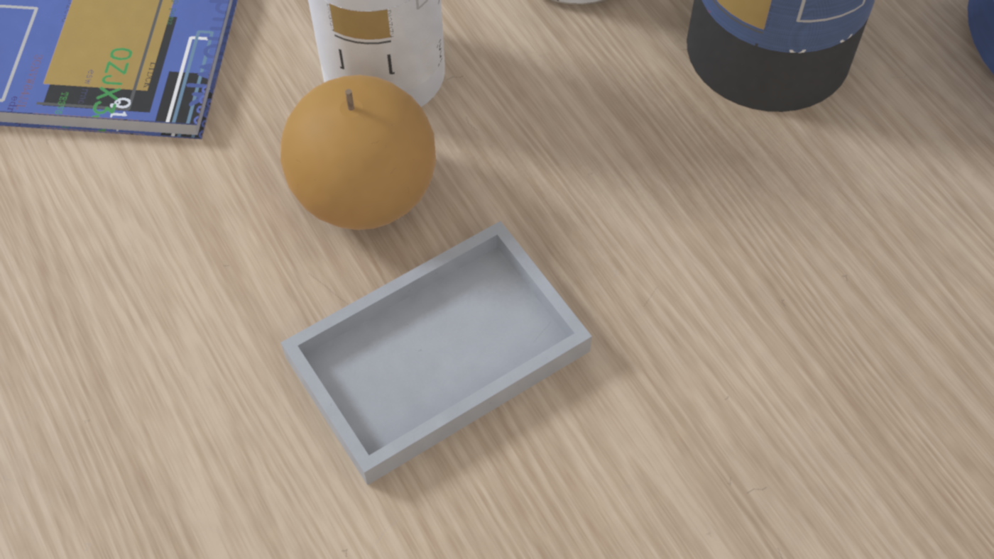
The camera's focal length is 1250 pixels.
**Question:** What distance is the tray at (x=435, y=350) from the camera at?
**Answer:** Looking through the camera, the tray at (x=435, y=350) is about 49.5 cm away.

**Question:** Who is nearer to the camera, the spot at (x=441, y=117) or the spot at (x=941, y=486)?
**Answer:** In this photo, of the spot at (x=441, y=117) and the spot at (x=941, y=486), the one closer to the camera is the spot at (x=941, y=486).

**Question:** closest to cam between the spot at (x=184, y=47) and the spot at (x=554, y=390)?
**Answer:** Looking at the spot at (x=184, y=47) and the spot at (x=554, y=390), what sits nearer the lens is the spot at (x=554, y=390).

**Question:** At what distance from the camera does the spot at (x=79, y=348) appear?
**Answer:** Measured from the camera, the spot at (x=79, y=348) is 50.0 cm away.

**Question:** Depth estimate for the spot at (x=428, y=425), please.
**Answer:** Seen from the camera, the spot at (x=428, y=425) lies at a depth of 46.8 cm.

**Question:** How far off is the spot at (x=379, y=203) from whoever took this picture?
**Answer:** Along the camera's viewing axis, the spot at (x=379, y=203) is 49.3 cm out.

**Question:** Not the pixel distance, the real one: how far is the spot at (x=941, y=486) from the tray at (x=435, y=350)?
**Answer:** A string stretched from the spot at (x=941, y=486) to the tray at (x=435, y=350) would measure 19.9 cm.

